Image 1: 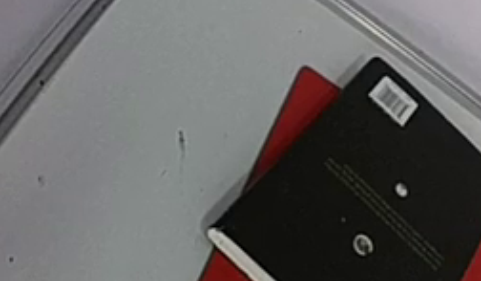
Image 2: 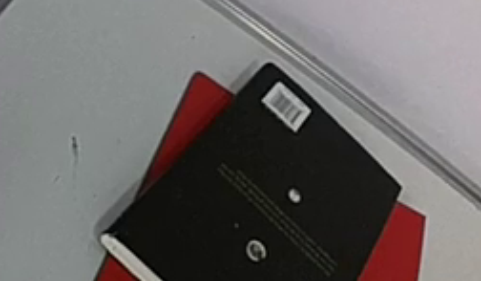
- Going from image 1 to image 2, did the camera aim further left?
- no
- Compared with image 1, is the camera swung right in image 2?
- yes
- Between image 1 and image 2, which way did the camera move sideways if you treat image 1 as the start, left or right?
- right
